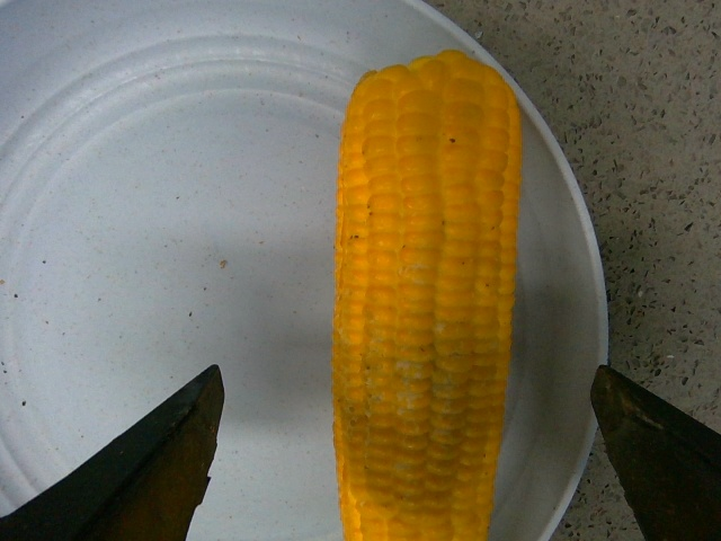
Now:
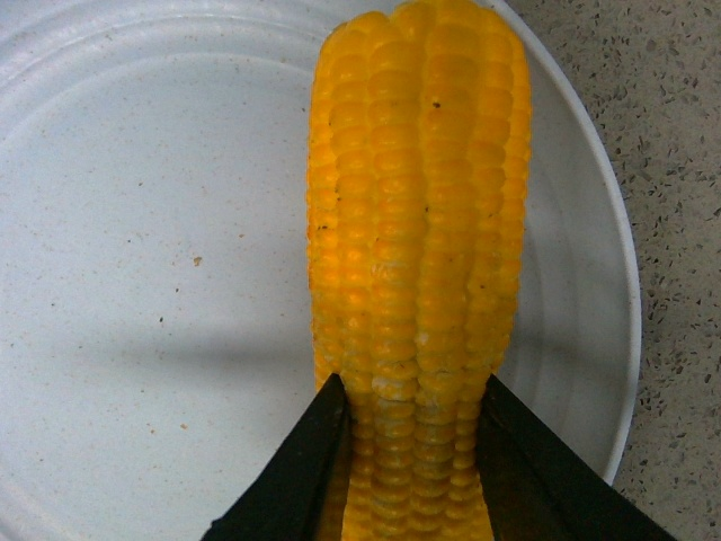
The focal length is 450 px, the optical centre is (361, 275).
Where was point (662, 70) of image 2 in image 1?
[633, 102]
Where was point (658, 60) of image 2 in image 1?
[628, 94]
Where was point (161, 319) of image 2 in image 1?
[190, 314]
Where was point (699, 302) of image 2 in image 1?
[673, 309]
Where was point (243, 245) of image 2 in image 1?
[263, 250]
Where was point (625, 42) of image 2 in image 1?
[599, 78]
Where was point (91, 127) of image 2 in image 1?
[139, 150]
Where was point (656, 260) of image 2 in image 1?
[632, 270]
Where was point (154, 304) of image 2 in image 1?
[185, 301]
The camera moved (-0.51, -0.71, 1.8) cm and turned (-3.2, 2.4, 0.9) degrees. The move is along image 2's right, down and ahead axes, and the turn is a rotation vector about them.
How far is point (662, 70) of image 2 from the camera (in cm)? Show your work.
In image 1: (633, 102)
Lens distortion: small
Corrected for the turn = (633, 102) rotated by (3.2, -2.4, -0.9) degrees = (611, 73)
Parallax in x = 611 - 662 = -51 px
Pixels from centre = 611 - 361 = 250 px
Depth = (focal length * move right - pixels from centre * move ahead) / parallax = (450 * (-0.51) - 250 * 1.8) / (-51) = (-229.5 - 450) / (-51) = -679.5 / (-51) = 13.3 cm
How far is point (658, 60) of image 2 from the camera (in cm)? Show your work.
In image 1: (628, 94)
Lens distortion: small
Corrected for the turn = (628, 94) rotated by (3.2, -2.4, -0.9) degrees = (606, 65)
Parallax in x = 606 - 658 = -52 px
Pixels from centre = 606 - 361 = 245 px
Depth = (focal length * move right - pixels from centre * move ahead) / parallax = (450 * (-0.51) - 245 * 1.8) / (-52) = (-229.5 - 441) / (-52) = -670.5 / (-52) = 12.9 cm
